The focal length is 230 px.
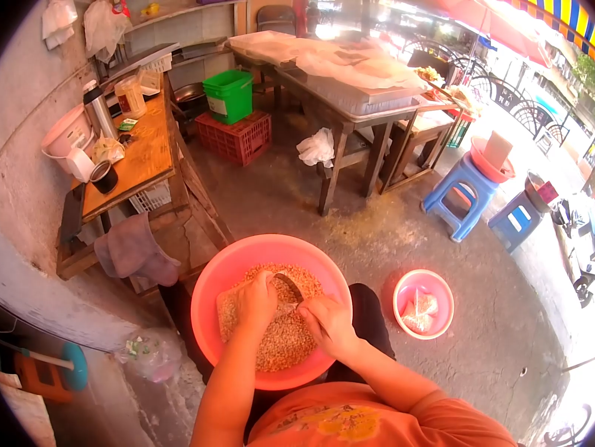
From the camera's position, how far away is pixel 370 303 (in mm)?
531

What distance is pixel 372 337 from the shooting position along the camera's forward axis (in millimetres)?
463

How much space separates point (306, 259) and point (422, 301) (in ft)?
2.214

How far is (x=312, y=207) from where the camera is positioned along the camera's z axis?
1.187 metres

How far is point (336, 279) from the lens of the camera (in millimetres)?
463

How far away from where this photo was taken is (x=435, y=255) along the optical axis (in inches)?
41.25

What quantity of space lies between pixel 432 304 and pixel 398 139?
82.7cm

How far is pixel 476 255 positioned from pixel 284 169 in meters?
1.285

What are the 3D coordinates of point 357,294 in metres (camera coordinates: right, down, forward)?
(0.150, 0.180, 0.545)

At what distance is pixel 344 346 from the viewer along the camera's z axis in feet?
1.029

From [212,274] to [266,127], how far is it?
1.098 metres

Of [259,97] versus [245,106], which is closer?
[245,106]

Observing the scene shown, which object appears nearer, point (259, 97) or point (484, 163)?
point (484, 163)

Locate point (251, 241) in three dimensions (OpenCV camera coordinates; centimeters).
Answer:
(-10.2, 4.1, 50.5)

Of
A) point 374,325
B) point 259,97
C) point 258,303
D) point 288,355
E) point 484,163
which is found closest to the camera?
point 258,303

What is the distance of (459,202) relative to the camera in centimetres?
129.8

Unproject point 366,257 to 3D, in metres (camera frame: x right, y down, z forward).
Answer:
(0.324, 0.161, 1.042)

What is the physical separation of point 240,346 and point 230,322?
0.100 metres

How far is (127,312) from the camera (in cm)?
58.2

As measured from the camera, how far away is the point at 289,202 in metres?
1.195

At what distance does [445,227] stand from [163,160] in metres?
1.365

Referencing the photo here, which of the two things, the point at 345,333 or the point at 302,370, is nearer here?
the point at 345,333

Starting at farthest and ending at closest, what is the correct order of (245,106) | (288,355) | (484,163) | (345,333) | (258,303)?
1. (245,106)
2. (484,163)
3. (288,355)
4. (258,303)
5. (345,333)
